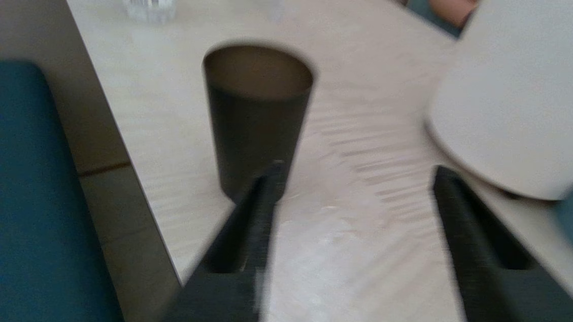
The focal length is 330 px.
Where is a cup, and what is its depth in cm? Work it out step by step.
Pixel: (258, 77)
Edge pixels: (211, 126), (304, 113)
Size in the image = sqrt((304 - 211)**2 + (126 - 113)**2) = 94 px
Actual size ~ 6.7 cm
Distance = focal length * actual size / size in the image = 330 * 6.7 / 94 = 23.5 cm
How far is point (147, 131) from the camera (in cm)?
32.3
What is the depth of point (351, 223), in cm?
29.2
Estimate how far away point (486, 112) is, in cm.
32.9
